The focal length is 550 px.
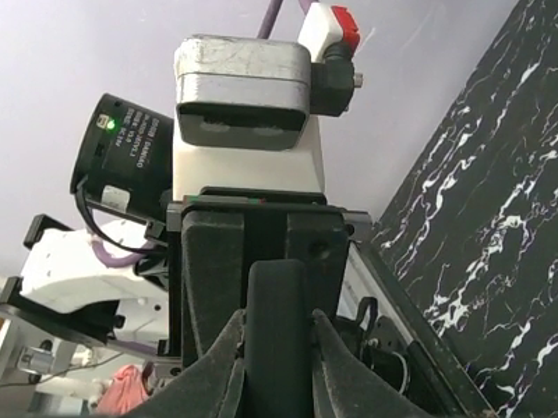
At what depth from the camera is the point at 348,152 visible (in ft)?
2.719

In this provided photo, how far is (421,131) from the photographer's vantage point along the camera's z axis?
812 mm

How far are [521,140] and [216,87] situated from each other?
0.540 m

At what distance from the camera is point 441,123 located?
0.779 m

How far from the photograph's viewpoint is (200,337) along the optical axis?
0.633 feet

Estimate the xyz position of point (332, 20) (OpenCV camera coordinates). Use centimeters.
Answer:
(1.8, -6.3, 18.7)

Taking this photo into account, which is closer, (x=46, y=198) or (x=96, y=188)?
(x=96, y=188)

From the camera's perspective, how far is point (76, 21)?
0.698m

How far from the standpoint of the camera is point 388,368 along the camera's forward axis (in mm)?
612

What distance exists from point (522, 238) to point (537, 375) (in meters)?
0.145

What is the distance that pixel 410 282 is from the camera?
69.5 cm

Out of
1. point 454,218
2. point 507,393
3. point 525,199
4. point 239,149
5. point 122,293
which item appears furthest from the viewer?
point 454,218

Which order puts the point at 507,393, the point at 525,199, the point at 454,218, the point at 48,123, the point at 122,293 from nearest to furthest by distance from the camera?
the point at 122,293
the point at 507,393
the point at 525,199
the point at 454,218
the point at 48,123

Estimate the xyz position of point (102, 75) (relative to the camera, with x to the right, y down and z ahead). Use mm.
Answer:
(-229, -172, 727)

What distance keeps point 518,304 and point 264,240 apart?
16.10 inches

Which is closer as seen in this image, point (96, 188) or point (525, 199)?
point (96, 188)

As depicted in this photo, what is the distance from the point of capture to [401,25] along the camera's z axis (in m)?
0.770

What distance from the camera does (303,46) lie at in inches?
6.91

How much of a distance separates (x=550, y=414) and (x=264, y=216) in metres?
0.381

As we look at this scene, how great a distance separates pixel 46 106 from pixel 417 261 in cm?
52.4

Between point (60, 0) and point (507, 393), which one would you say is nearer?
point (507, 393)

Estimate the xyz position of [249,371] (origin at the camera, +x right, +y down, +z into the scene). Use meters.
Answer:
(-0.005, 0.029, 0.097)

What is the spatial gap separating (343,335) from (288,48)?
1.427 ft
